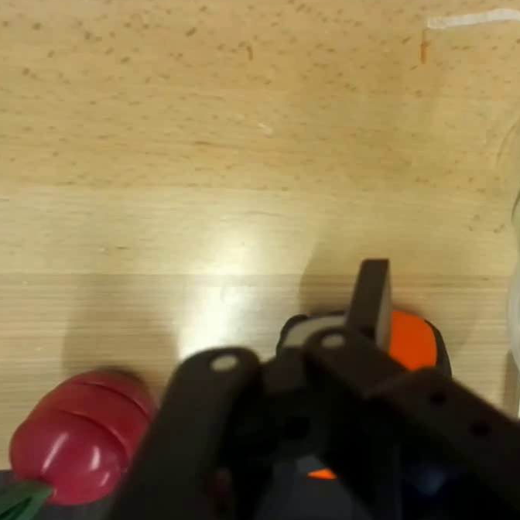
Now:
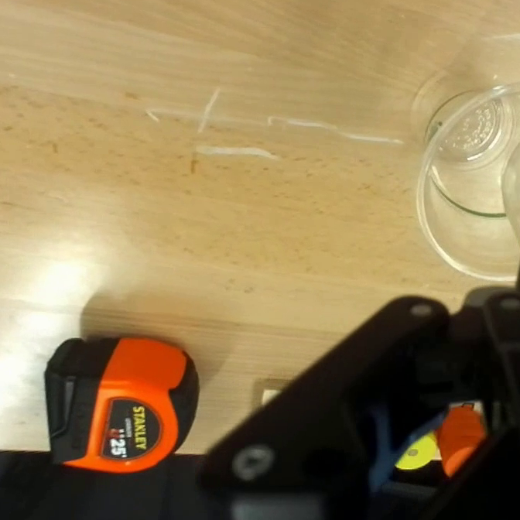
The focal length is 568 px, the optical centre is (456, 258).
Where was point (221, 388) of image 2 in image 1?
[468, 366]
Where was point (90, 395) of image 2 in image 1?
hidden
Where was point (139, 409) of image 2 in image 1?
hidden
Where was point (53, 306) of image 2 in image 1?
[267, 277]
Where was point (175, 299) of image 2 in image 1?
[408, 252]
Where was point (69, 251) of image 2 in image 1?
[277, 199]
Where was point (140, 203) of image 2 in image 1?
[358, 119]
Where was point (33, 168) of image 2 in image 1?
[226, 87]
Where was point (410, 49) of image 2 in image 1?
out of view
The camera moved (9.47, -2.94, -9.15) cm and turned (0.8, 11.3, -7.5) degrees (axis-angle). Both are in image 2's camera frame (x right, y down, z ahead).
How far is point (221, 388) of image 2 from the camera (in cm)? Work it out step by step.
Same point in image 1: (468, 366)
Lens distortion: small
With the camera's turn undone = (468, 366) rotated by (-0.8, -11.3, 7.5) degrees = (340, 369)
Disparity in x = 340 - 221 = 119 px
Pixels from centre = 340 - 456 = -116 px
Depth = (focal length * move right - pixels from centre * move ahead) / disparity = (568 * 9.47 - (-116) * (-9.15)) / 119 = (5378.96 - 1061.4) / 119 = 4317.56 / 119 = 36.3 cm
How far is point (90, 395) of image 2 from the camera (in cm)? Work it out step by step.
Same point in image 1: hidden, so can't triangulate
Depth: about 29.1 cm
